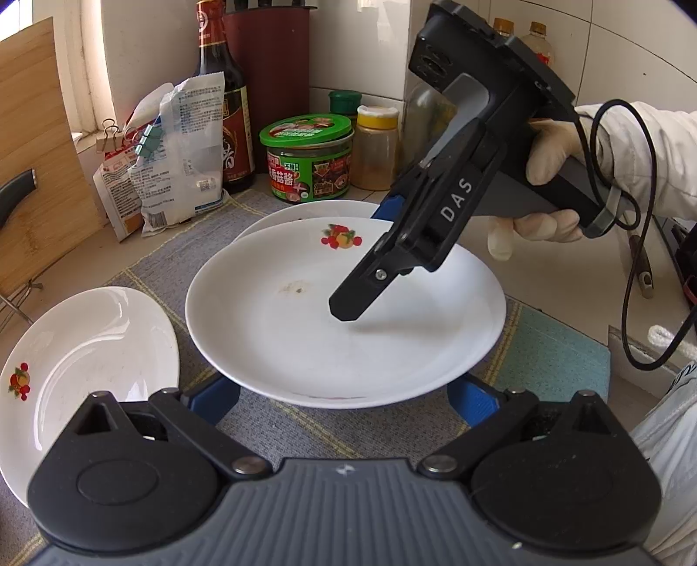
The camera is separated from the spot at pixel (368, 61) by 33 cm.
The camera is separated from the spot at pixel (99, 192) by 26 cm.
The camera is separated from the spot at pixel (152, 316) by 20 cm.
